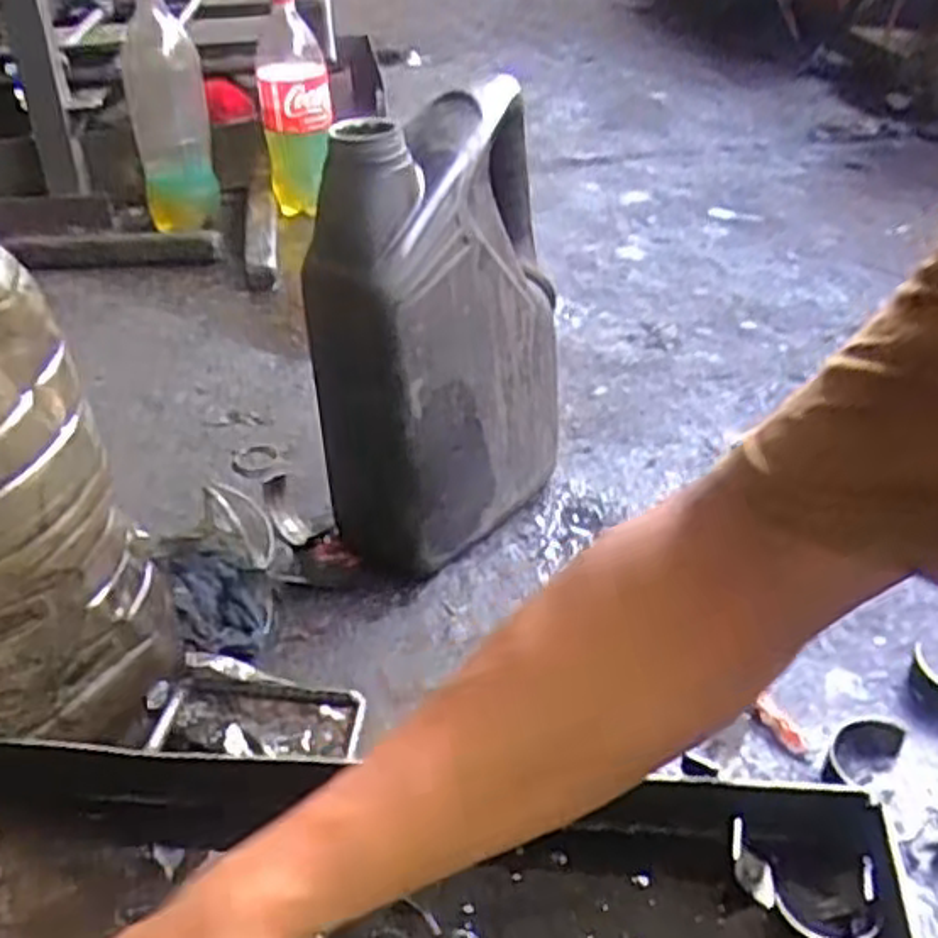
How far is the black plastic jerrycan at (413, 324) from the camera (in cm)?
75.8
